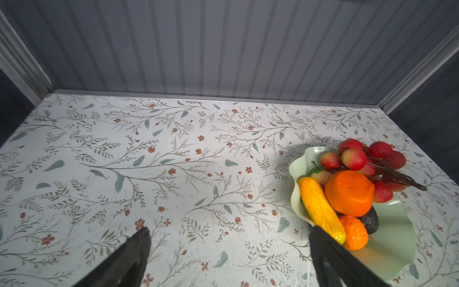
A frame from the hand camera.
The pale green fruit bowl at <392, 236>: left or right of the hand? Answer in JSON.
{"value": "right"}
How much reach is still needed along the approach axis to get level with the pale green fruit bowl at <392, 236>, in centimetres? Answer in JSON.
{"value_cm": 12.2}
